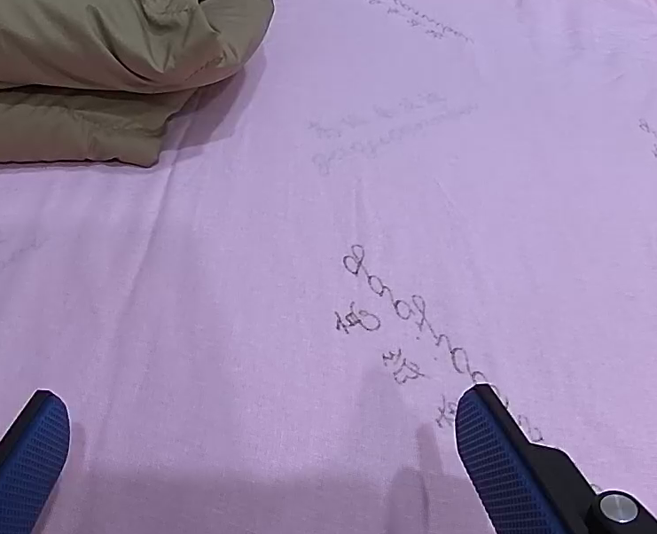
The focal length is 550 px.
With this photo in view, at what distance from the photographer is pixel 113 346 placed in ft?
0.496

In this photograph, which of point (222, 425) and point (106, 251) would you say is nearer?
point (222, 425)

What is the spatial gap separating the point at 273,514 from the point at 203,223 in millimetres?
106

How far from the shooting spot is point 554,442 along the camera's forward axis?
5.69 inches

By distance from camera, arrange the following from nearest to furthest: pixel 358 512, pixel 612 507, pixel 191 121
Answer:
pixel 612 507 < pixel 358 512 < pixel 191 121

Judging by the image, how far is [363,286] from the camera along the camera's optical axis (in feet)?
0.585

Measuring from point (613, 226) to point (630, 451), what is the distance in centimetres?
10.5

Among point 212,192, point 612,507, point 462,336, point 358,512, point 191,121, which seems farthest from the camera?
point 191,121

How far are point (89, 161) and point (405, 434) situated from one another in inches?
6.38

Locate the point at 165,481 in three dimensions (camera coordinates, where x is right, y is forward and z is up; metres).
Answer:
(-0.040, 0.126, -0.054)

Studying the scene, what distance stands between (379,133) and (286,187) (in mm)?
59

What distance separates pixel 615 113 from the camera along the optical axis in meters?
0.285

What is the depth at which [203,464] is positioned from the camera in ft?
0.430

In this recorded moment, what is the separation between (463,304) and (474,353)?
0.019 meters

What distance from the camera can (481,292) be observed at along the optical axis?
0.594 feet

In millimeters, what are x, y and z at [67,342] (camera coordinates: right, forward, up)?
(-77, 149, -23)

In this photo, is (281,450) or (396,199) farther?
(396,199)

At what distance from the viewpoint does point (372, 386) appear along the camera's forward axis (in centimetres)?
15.3

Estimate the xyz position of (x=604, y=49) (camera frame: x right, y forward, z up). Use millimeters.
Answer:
(211, 352, 159)

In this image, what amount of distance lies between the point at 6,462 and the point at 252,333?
89 millimetres

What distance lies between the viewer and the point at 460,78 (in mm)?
288

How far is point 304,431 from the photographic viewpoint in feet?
0.463

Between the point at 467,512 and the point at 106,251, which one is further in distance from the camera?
the point at 106,251
